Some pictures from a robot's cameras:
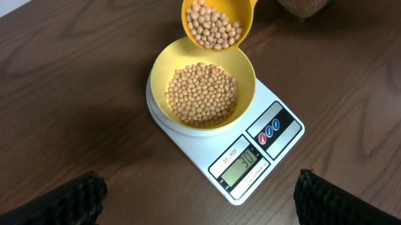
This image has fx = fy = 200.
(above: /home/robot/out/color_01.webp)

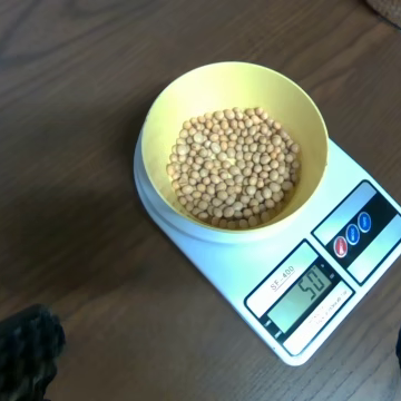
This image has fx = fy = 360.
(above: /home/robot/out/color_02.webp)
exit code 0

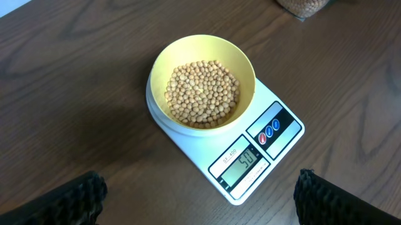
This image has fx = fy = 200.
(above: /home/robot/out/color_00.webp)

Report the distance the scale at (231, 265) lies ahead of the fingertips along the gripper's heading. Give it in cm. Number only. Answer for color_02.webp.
14.9
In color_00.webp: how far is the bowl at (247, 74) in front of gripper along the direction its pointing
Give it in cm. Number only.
17.7
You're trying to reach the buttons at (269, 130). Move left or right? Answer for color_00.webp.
right
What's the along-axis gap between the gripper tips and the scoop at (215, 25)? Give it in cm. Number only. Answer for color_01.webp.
14.7
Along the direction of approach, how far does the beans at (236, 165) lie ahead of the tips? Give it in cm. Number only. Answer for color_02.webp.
18.6
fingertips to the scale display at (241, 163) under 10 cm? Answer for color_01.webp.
nope
